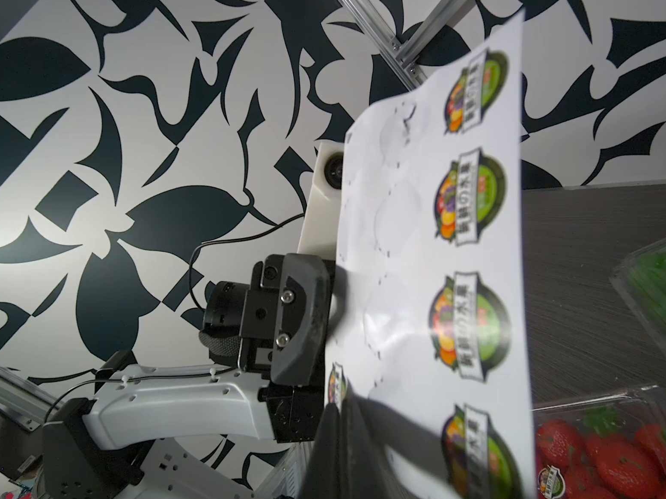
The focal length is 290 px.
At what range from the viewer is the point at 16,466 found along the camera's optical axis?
1.788 feet

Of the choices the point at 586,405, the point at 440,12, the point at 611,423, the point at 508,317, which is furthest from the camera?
the point at 440,12

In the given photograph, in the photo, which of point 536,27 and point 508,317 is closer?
point 508,317

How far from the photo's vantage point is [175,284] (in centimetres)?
63.0

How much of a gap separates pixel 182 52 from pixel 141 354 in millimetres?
586

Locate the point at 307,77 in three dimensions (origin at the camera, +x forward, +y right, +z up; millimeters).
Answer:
(634, -54, 352)

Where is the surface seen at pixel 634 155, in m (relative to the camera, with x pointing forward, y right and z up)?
(0.445, 0.490, 0.142)

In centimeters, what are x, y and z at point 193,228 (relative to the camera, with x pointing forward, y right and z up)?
(62.4, -29.5, 4.1)

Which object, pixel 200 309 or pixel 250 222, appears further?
pixel 250 222

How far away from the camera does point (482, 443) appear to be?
6.3 centimetres

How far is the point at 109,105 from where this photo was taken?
56.5 centimetres

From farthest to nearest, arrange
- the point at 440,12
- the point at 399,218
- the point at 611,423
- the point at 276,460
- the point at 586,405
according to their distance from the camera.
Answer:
the point at 276,460
the point at 440,12
the point at 586,405
the point at 611,423
the point at 399,218

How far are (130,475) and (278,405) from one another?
195 mm

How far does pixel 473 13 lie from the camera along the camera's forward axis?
1.545ft

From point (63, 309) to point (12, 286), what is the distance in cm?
9.0

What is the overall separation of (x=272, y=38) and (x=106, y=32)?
0.299 meters

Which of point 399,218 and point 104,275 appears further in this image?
point 104,275

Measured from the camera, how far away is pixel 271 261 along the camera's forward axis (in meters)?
0.169

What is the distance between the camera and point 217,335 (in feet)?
0.734

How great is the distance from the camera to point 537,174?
24.64 inches

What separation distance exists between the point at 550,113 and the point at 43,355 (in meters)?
1.063

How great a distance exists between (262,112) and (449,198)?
2.084 ft

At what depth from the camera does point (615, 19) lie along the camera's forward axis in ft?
1.141
